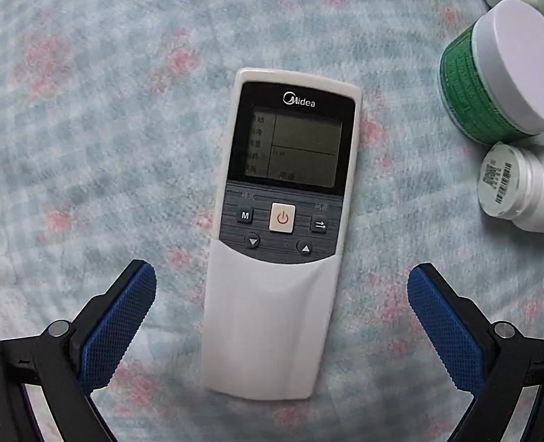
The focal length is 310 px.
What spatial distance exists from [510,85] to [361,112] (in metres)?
0.070

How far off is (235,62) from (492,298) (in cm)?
19.8

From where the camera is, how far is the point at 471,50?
0.352ft

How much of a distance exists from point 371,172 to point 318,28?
0.077m

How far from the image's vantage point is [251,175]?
125 mm

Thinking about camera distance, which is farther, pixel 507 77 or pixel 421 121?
pixel 421 121

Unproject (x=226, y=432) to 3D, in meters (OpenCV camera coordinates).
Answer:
(-0.028, 0.129, 0.155)

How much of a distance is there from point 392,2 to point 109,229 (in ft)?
0.640

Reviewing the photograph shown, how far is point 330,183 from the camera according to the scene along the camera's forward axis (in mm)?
127

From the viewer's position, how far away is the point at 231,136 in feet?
0.405

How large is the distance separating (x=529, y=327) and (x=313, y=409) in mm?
159

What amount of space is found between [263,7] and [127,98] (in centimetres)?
8.3

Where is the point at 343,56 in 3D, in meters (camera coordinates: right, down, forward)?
(0.035, -0.080, 0.134)

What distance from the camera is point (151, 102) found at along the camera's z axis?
0.443 ft

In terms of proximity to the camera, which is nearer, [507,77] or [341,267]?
[507,77]

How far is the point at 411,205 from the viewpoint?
143 millimetres

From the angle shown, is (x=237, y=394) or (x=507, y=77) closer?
(x=507, y=77)

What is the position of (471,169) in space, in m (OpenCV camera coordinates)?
(0.110, -0.025, 0.143)

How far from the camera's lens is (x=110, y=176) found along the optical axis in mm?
139

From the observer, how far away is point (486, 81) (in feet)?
0.344

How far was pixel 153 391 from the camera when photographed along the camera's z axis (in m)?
0.151
